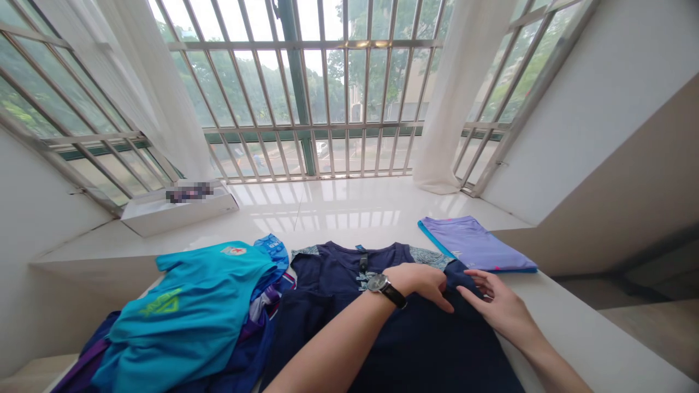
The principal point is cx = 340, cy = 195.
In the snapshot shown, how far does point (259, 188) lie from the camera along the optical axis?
1.242m

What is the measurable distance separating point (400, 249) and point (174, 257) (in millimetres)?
571

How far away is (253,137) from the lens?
965 millimetres

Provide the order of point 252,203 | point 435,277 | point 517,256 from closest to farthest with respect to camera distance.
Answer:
point 435,277 < point 517,256 < point 252,203

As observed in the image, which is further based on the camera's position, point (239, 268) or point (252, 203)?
point (252, 203)

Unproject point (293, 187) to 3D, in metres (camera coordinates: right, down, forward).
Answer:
(-0.348, -0.083, 1.248)

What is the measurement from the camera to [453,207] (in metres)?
1.046

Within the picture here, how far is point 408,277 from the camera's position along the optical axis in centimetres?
27.5

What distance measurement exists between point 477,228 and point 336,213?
1056 mm

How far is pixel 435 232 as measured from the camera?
1.654ft

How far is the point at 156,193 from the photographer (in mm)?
936

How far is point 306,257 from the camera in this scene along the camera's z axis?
437 mm

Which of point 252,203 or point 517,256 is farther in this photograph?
point 252,203

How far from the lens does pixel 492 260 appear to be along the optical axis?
15.17 inches

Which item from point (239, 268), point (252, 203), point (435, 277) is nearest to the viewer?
point (435, 277)

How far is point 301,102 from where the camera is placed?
889 mm

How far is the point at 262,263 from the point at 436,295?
1.183 ft

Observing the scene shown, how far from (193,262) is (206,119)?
954mm

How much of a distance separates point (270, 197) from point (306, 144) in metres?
0.619

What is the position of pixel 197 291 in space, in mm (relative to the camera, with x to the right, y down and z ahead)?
(-243, 214, 286)

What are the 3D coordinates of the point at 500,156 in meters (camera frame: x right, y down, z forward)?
(0.698, -0.223, 0.734)

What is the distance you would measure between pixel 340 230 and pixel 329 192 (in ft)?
1.858

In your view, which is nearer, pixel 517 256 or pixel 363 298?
pixel 363 298
